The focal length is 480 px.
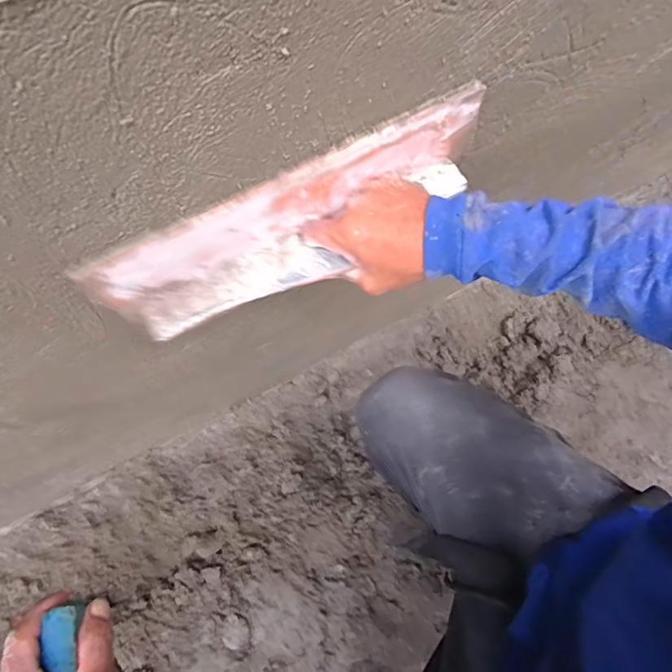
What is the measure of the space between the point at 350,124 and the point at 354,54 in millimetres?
58

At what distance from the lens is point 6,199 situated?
25.3 cm

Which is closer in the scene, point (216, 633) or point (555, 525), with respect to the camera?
point (555, 525)

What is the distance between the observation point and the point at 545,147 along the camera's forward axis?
0.570 metres

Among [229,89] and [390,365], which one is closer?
[229,89]

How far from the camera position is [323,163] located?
0.350m

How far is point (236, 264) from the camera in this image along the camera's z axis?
0.400 m

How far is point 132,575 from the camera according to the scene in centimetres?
80.1

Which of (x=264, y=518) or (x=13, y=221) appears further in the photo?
(x=264, y=518)

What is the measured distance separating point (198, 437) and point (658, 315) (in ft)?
2.519

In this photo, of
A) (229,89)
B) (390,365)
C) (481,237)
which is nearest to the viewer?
(229,89)

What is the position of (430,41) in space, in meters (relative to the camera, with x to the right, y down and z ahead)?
(0.061, -0.189, 0.309)

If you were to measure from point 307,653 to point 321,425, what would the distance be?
14.24 inches

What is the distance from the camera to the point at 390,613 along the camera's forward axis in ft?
2.411

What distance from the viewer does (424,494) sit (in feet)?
1.739

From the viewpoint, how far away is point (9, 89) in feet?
0.669

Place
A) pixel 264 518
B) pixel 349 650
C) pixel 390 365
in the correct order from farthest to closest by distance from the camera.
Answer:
pixel 390 365 → pixel 264 518 → pixel 349 650

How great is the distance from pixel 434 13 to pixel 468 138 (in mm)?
143

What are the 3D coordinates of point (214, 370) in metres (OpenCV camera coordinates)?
(-0.175, 0.050, 0.694)

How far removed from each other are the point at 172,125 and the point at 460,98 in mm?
221

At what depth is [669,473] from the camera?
79.5 cm

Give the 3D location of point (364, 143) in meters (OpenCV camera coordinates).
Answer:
(0.021, -0.142, 0.355)

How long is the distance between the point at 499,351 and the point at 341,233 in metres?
0.674
